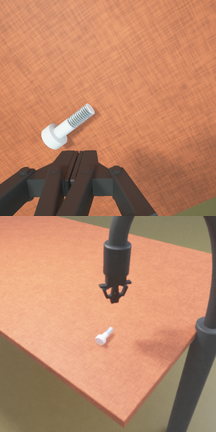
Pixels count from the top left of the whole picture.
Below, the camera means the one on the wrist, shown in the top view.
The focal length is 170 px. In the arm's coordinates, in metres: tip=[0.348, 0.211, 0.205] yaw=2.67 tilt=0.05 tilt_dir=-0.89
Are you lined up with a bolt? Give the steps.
Bolt: at (58, 133)
Spot straight below the gripper: (99, 108)
Offset right in the picture ≈ -0.047 m
Offset up in the picture ≈ -0.024 m
Picture right, in the arm's axes = (cos(yaw), sin(yaw)) = (cos(2.67), sin(2.67)) = (-0.891, 0.454)
Picture up, in the arm's axes = (-sin(yaw), cos(yaw)) = (-0.454, -0.891)
Move = offset right × picture right + offset up × picture up = -0.047 × (-0.891, 0.454) + (-0.024) × (-0.454, -0.891) = (0.053, 0.000) m
Goal = tip + move = (0.348, 0.211) + (0.053, 0.000) = (0.401, 0.211) m
Length of the move = √(0.053² + 0.000²) = 0.053 m
Lined up (within 0.02 m)? 0.053 ≥ 0.02, so no
